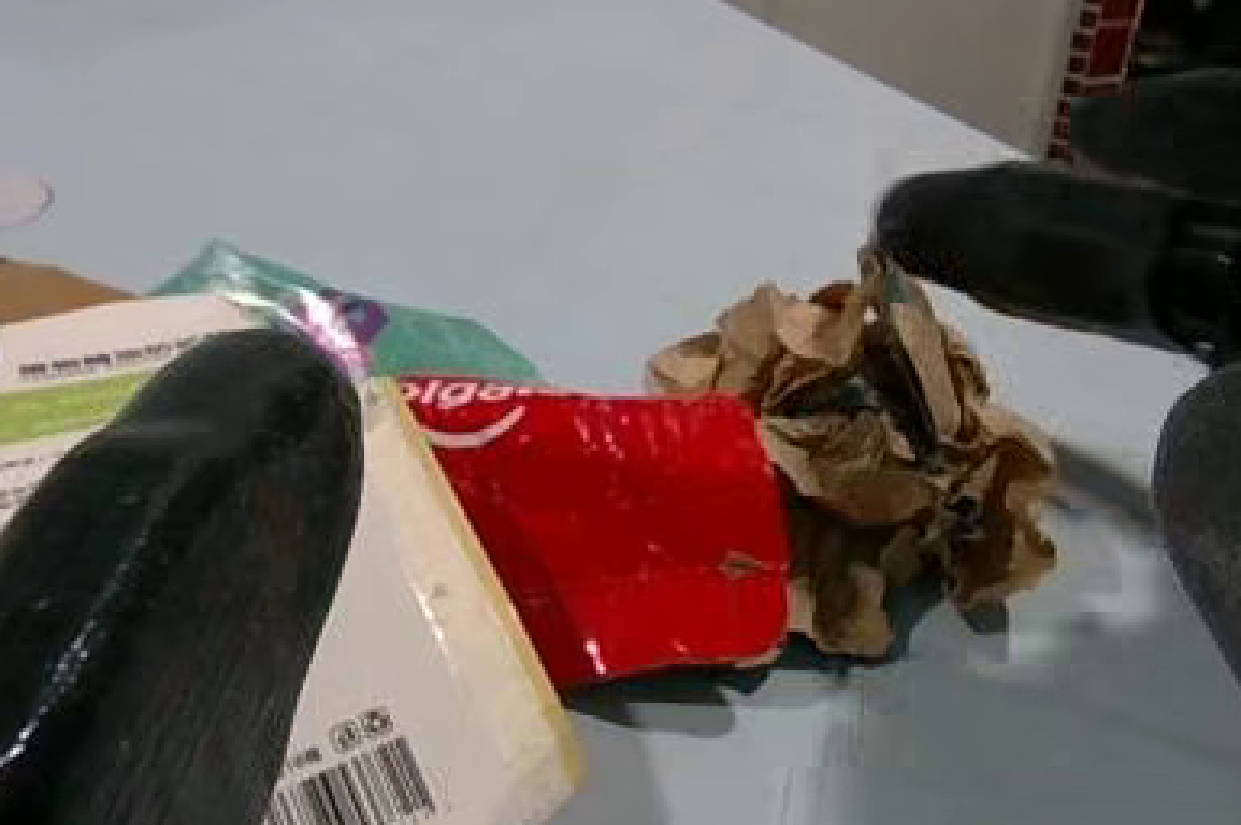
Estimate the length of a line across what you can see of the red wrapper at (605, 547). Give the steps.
Physical size ≈ 5.2 cm
Edge pixels: (585, 395), (624, 679)
Size in the image = √((624 − 585)² + (679 − 395)²) = 287 px
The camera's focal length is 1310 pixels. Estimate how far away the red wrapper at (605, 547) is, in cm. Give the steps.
Depth = focal length × physical size / size in the image = 1310 × 5.2 / 287 = 23.7 cm
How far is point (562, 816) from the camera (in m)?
0.201
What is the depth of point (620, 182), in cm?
46.0
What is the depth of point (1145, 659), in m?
0.247
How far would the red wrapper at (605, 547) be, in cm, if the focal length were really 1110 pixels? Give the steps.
Depth = focal length × physical size / size in the image = 1110 × 5.2 / 287 = 20.1 cm
